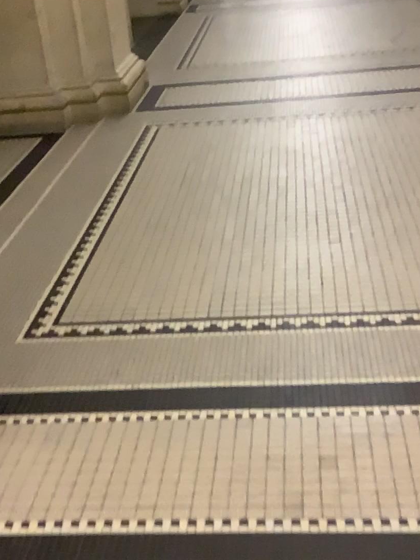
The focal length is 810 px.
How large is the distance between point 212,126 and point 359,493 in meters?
3.36

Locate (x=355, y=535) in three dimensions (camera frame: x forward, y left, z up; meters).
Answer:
(1.81, -0.32, -0.57)

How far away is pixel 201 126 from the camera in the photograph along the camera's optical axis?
4.97 m

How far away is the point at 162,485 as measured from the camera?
2.03 meters

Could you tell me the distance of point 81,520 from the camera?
1.94 metres

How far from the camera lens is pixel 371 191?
373cm

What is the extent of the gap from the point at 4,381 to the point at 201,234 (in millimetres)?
1216

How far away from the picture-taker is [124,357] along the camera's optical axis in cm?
261

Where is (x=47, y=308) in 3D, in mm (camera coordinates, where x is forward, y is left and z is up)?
(2965, 595, -101)

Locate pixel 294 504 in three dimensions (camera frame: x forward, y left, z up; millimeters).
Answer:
(1919, -197, -527)

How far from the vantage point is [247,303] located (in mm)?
2863

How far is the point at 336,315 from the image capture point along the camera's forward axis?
2735mm

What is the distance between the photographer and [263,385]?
2.40 metres

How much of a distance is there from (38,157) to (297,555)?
11.3 ft

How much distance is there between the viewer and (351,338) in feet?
8.51
